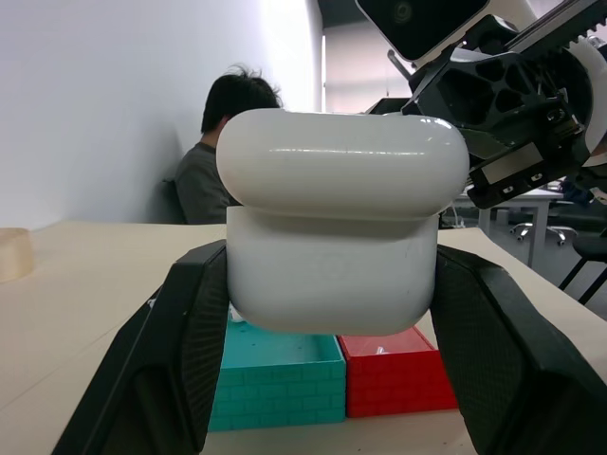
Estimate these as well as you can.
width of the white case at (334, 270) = 5 cm
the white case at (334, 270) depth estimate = 8 cm
